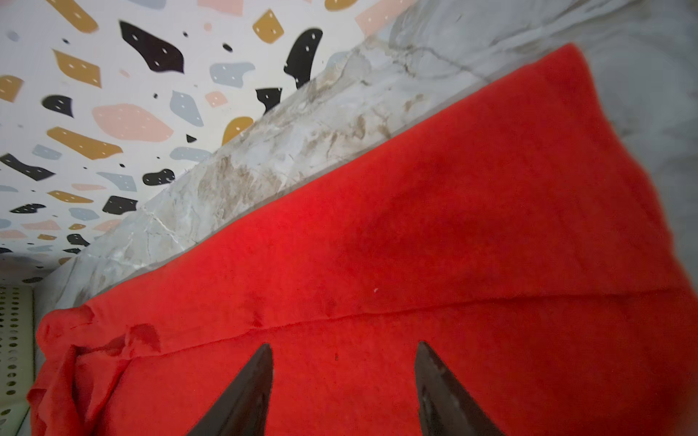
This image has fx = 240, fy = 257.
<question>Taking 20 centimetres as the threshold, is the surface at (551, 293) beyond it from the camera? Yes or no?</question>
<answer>No</answer>
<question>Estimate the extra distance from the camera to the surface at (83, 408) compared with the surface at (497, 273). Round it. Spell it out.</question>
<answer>Fourteen centimetres</answer>
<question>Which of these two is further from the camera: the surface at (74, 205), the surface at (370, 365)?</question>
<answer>The surface at (74, 205)</answer>
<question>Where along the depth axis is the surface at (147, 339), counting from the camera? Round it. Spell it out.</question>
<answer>Twenty-two centimetres</answer>
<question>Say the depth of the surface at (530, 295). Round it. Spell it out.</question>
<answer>Ten centimetres</answer>
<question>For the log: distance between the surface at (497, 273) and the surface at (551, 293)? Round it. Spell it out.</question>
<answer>Two centimetres</answer>
